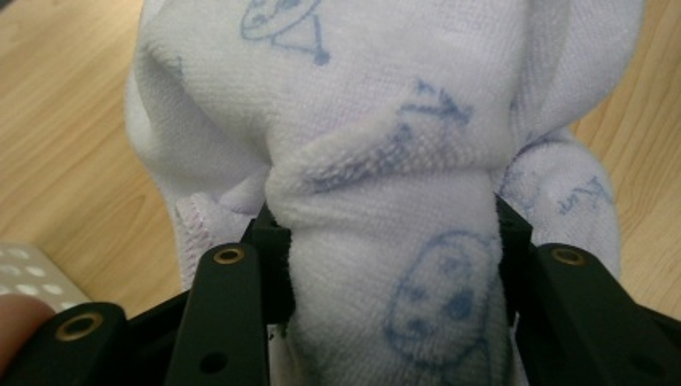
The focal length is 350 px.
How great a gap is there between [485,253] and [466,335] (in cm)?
1.7

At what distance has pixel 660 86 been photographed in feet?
0.75

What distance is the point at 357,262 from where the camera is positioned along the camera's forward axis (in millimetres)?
68

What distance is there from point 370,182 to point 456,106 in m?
0.02

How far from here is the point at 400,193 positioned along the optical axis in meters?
0.07

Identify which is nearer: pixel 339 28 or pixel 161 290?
pixel 339 28

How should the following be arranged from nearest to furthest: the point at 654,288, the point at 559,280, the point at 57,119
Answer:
the point at 559,280
the point at 654,288
the point at 57,119

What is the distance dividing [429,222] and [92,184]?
0.24 m

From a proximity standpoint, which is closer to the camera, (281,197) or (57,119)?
(281,197)

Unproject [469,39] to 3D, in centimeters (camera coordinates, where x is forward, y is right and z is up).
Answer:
(7.0, 2.6, 3.1)

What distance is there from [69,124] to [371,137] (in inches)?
10.14

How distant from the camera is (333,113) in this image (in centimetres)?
6.8

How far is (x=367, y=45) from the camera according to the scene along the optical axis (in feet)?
0.23

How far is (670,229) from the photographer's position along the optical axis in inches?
8.12

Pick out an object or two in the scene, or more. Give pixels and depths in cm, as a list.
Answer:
- cloth [386, 121]: 6.6 cm

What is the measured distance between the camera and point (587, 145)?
8.64 inches

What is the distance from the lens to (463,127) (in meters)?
0.07

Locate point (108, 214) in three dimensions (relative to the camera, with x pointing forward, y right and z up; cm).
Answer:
(21.9, -14.7, -1.3)
